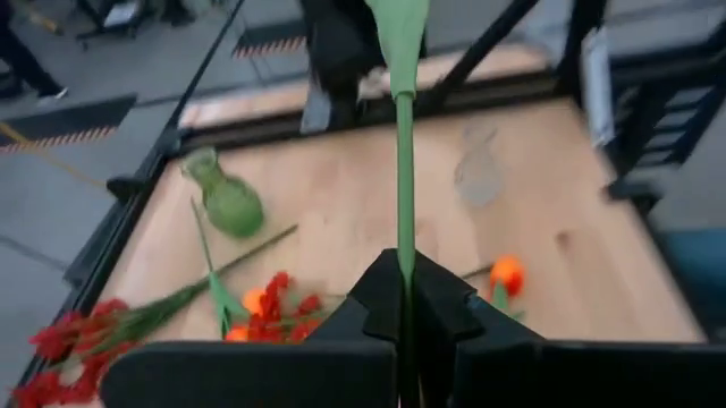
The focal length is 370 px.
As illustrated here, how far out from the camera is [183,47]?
10.538 ft

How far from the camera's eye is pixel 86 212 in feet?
6.944

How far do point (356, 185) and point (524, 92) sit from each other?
31.1 cm

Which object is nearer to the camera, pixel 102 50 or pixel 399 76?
pixel 399 76

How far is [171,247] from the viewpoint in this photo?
55.8cm

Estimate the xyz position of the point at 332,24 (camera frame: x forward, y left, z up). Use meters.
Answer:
(0.528, 0.048, 0.265)

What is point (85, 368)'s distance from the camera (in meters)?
0.434

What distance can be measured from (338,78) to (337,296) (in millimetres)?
339

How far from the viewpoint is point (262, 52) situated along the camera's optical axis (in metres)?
2.812

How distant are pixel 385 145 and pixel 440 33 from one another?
86.50 inches

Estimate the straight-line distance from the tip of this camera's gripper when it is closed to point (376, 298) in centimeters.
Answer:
3.7

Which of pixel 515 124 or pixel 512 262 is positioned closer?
pixel 512 262

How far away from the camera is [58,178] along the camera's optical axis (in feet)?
7.884

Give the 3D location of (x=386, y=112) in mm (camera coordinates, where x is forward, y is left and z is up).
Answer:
(625, -34, 161)

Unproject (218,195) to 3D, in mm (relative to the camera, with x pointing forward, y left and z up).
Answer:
(482, 194, 16)

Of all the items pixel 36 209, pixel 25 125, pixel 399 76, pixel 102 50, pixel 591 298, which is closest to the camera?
pixel 399 76

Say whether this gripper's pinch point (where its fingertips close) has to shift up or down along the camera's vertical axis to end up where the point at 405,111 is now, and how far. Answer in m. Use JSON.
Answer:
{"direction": "up", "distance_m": 0.048}

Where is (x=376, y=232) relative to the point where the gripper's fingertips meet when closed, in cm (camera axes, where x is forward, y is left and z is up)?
(38.5, -0.3, -1.5)

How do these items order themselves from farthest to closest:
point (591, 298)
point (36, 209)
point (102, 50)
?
1. point (102, 50)
2. point (36, 209)
3. point (591, 298)

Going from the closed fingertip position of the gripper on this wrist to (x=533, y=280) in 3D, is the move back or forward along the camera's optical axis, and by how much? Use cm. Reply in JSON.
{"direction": "forward", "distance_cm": 29.9}

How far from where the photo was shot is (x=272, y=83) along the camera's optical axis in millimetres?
2487

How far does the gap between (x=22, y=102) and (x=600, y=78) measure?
4.435 meters

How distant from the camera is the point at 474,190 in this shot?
0.472 m

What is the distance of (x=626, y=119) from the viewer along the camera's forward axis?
0.607m

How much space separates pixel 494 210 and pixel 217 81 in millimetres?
2725

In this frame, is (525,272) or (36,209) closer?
(525,272)

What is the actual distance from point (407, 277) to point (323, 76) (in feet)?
1.748
